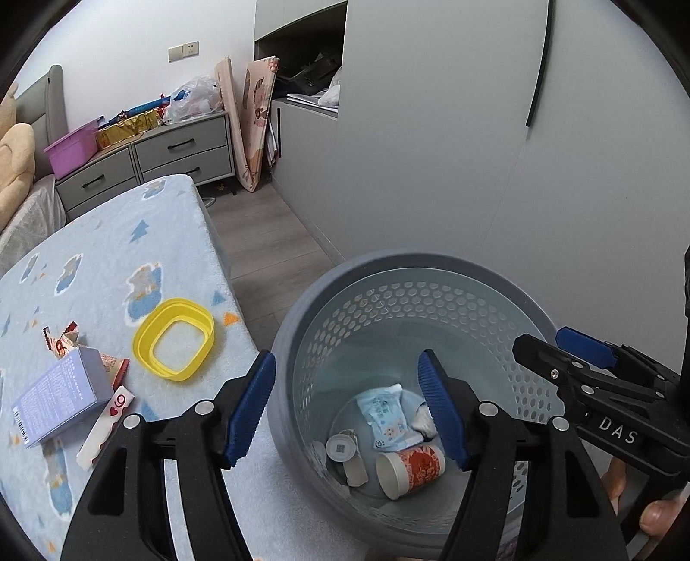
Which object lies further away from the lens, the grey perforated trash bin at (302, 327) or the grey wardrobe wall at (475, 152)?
the grey wardrobe wall
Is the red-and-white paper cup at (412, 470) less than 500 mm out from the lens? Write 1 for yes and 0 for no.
1
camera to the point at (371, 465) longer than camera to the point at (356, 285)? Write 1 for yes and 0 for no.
1
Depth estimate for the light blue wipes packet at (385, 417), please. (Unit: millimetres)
~352 mm
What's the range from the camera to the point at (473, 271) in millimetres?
~250 mm
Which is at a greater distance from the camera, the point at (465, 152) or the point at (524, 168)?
the point at (465, 152)
